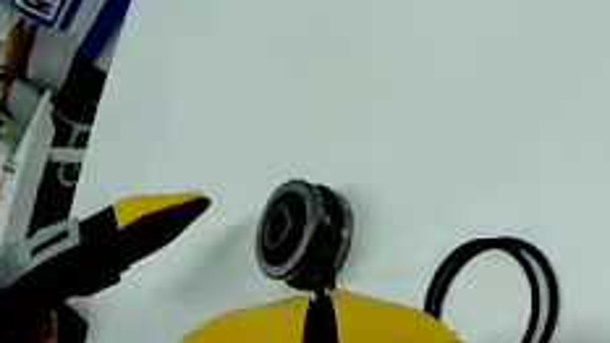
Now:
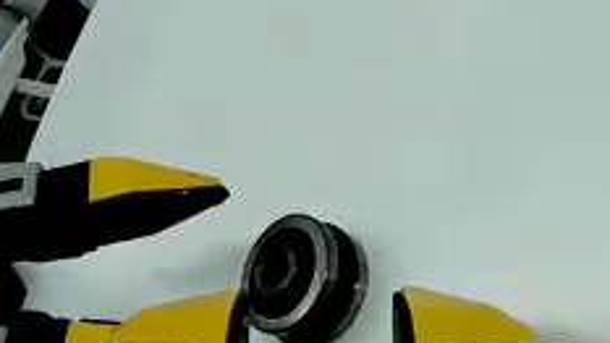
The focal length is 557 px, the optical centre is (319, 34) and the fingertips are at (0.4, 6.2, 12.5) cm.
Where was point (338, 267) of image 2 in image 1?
[324, 216]
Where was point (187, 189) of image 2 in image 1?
[181, 205]
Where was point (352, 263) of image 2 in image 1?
[337, 212]
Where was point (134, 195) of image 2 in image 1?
[147, 216]
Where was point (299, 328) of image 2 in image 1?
[299, 270]
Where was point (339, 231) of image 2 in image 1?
[326, 190]
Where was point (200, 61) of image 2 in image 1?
[207, 90]
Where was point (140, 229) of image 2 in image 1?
[153, 246]
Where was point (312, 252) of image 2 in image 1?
[304, 208]
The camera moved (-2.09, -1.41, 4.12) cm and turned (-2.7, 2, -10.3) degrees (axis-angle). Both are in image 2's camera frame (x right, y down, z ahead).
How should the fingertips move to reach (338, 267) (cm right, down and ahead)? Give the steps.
Same point in image 1: (324, 216)
Lens distortion: too large to triangulate
Estimated depth ≈ 15.4 cm
Right of the camera ≈ 0.5 cm
Down from the camera ≈ 6.9 cm
From the fingertips = (right, down, depth) − fingertips = (0.5, 6.9, 15.4) − (0.4, 6.2, 12.5) = (0.1, 0.7, 2.9) cm
Between the fingers? no
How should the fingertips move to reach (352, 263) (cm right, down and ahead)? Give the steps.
Same point in image 1: (337, 212)
Lens distortion: too large to triangulate
Estimated depth ≈ 15.9 cm
Right of the camera ≈ 1.0 cm
Down from the camera ≈ 7.0 cm
From the fingertips = (right, down, depth) − fingertips = (1.0, 7.0, 15.9) − (0.4, 6.2, 12.5) = (0.6, 0.8, 3.4) cm
Between the fingers? no
